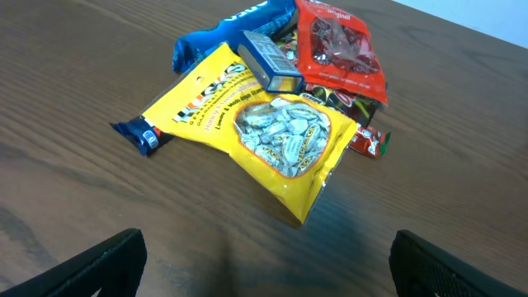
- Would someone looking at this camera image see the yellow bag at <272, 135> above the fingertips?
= yes
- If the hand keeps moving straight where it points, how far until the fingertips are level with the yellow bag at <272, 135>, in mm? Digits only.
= 133
